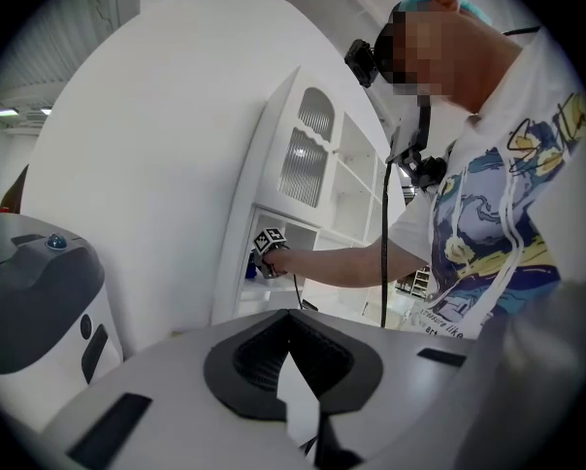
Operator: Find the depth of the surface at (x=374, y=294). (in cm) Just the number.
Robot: 160
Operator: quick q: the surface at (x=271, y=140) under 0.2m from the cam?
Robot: no
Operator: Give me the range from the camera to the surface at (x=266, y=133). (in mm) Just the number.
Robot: 444
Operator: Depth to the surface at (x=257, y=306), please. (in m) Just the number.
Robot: 0.71
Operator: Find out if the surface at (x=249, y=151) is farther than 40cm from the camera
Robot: yes
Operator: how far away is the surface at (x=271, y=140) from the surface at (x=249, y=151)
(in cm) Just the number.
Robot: 22
